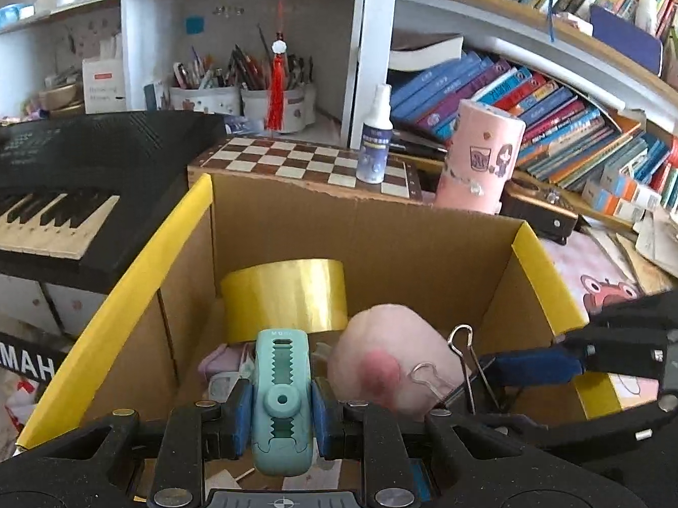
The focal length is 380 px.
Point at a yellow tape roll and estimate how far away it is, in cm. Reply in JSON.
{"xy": [302, 295], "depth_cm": 21.0}
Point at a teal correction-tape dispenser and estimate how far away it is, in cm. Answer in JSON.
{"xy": [282, 411], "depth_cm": 12.4}
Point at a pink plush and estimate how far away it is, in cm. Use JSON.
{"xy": [380, 347], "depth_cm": 18.7}
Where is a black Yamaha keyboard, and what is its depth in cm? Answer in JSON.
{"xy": [48, 201], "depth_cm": 41.9}
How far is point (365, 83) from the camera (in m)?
0.446
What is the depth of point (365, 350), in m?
0.189
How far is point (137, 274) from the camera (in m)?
0.166
